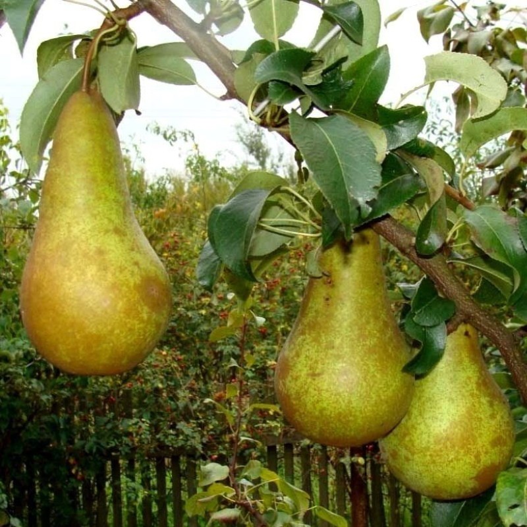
Compare the spot at pixel (369, 72) with the leaf stem at (288, 231): which one is closer to the camera?
Answer: The spot at pixel (369, 72)
What depth would a depth sensor at the camera report for the pear leaf at (339, 164) (m)?
Answer: About 0.515 m
For this image, is the ripe pear at (91, 254) less than 0.27 m away from the camera? True or false?
Answer: False
